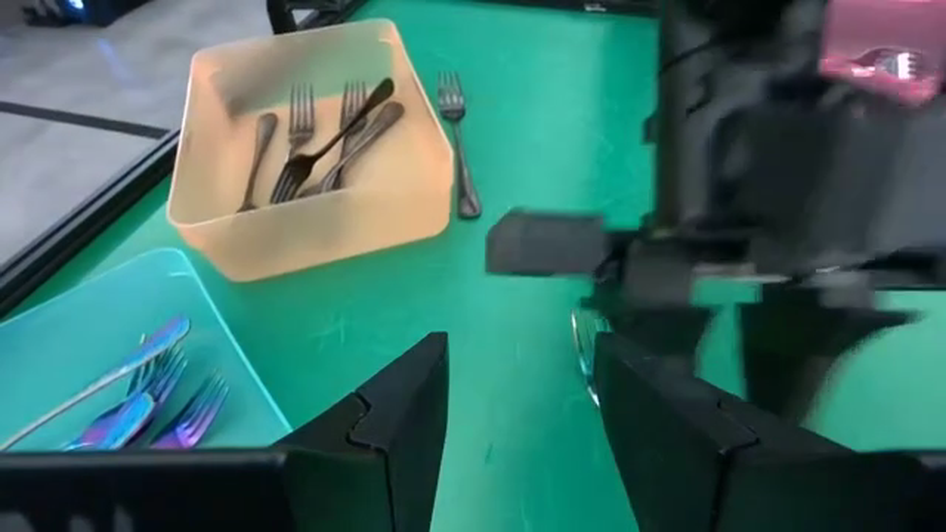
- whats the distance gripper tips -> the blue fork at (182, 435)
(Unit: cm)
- approx 23.6 centimeters
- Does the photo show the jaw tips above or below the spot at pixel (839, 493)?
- In the photo, the jaw tips are above the spot at pixel (839, 493).
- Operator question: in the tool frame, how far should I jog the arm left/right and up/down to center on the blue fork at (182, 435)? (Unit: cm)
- Move 17.1 centimeters left and 11.6 centimeters down.
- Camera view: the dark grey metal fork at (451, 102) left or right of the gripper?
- Pretty sure it's left.
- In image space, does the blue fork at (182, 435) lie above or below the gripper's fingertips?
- In the image, the blue fork at (182, 435) is below the gripper's fingertips.
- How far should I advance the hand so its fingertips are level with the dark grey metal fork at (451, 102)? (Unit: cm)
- Roughly 40.8 centimeters ahead of the tips.
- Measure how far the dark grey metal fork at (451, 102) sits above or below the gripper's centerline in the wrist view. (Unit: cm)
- Jog 5.0 centimeters up.
